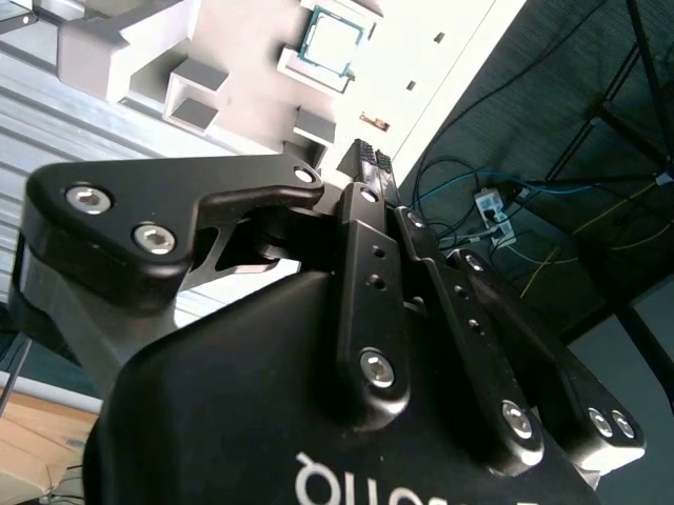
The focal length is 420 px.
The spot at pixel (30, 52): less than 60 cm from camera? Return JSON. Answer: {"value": true}
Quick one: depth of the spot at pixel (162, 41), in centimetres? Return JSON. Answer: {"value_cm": 26.0}
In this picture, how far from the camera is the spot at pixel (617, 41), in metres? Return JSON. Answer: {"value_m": 1.048}
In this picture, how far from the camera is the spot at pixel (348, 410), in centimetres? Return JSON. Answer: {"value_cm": 6.5}
